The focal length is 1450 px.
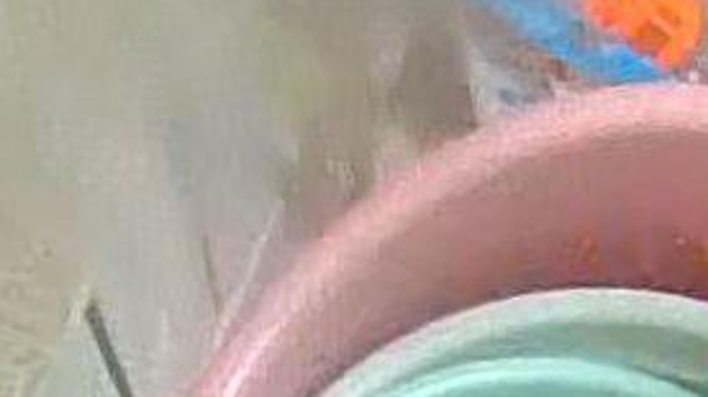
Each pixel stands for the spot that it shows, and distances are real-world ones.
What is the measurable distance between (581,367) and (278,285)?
197 millimetres

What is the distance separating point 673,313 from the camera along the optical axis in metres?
0.889

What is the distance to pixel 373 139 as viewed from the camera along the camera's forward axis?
1.289 m

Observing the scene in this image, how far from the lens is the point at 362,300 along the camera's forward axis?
2.954 ft

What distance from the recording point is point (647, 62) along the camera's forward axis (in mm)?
1155

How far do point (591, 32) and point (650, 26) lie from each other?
4.9cm

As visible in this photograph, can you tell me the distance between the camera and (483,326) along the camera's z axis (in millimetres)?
910

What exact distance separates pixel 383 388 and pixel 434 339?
0.045 metres

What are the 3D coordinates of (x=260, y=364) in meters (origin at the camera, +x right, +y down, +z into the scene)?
(-0.057, 0.101, 0.878)

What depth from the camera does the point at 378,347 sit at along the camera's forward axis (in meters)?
0.917

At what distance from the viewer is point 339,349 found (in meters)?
0.897

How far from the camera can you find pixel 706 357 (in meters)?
0.884

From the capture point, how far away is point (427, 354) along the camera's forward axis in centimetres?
91.2

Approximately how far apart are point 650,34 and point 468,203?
1.133 ft

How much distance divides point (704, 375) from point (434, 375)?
0.167 meters

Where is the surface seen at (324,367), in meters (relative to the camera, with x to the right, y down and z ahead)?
(-0.018, 0.104, 0.894)

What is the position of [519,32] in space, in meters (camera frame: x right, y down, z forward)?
(0.129, -0.130, 1.127)

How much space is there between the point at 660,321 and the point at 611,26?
32.4 centimetres
